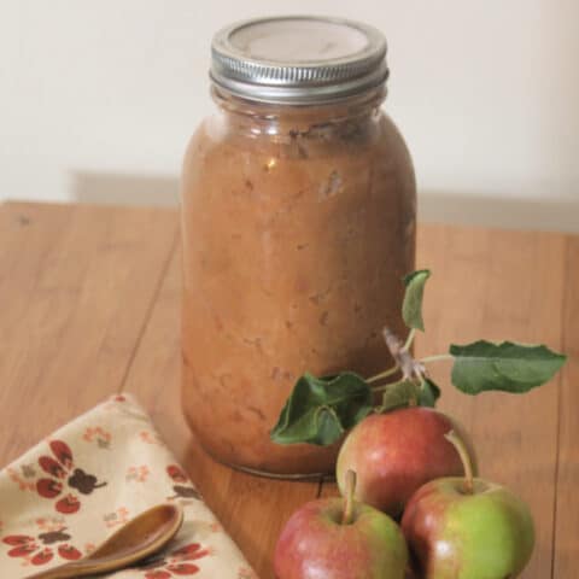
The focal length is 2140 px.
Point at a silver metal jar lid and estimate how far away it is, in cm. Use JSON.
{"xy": [298, 59], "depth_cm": 86.4}
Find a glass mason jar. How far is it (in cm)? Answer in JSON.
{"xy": [291, 230], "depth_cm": 87.4}
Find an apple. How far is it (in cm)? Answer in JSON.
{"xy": [397, 456], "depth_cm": 85.6}
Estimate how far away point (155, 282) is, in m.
1.10
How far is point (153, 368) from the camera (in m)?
1.02
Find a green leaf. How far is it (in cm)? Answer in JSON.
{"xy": [502, 367], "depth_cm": 86.4}
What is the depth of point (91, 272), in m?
1.11
